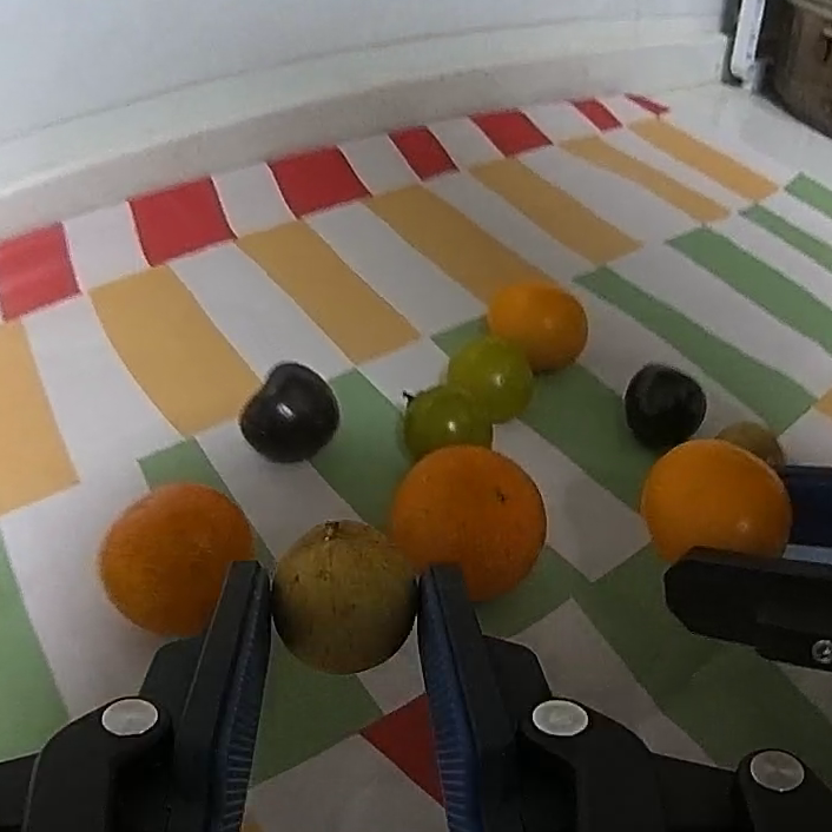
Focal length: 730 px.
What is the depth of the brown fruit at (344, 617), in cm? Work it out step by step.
Real size: about 2.7 cm
Edges: (344, 522), (344, 673)
Size in the image = 673 - 522 = 151 px
Depth = focal length * real size / size in the image = 730 * 2.7 / 151 = 13.1 cm
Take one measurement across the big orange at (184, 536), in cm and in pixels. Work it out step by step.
Real size: about 3.9 cm
Edges: (127, 619), (216, 491)
Size in the image = sqrt((216 - 127)^2 + (619 - 491)^2) = 156 px
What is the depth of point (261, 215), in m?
0.345
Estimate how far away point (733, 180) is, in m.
0.383
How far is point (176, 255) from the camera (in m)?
0.322
